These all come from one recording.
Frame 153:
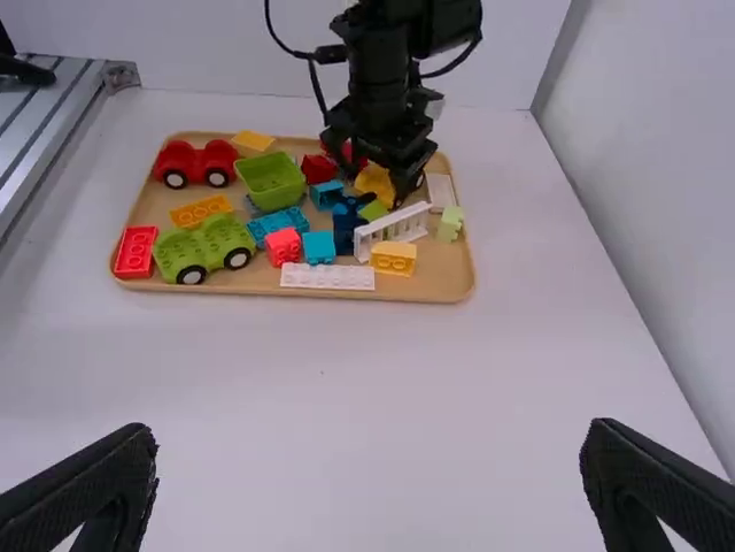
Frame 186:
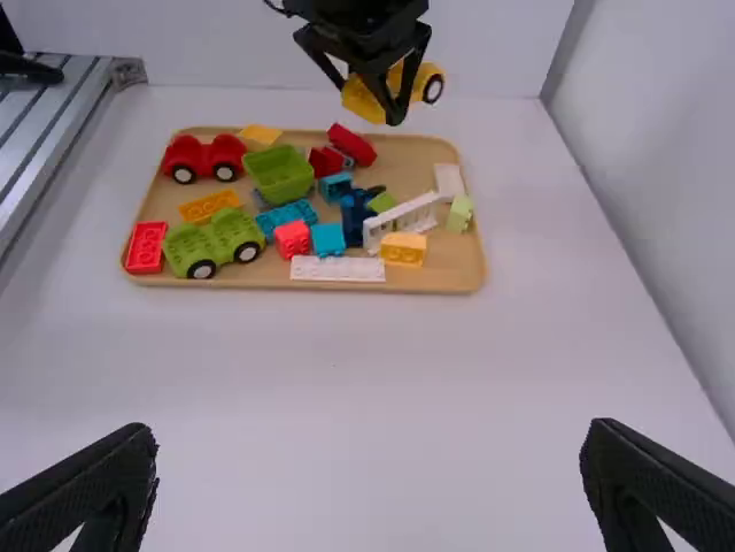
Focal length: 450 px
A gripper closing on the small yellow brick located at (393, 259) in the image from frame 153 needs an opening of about 48 millimeters.
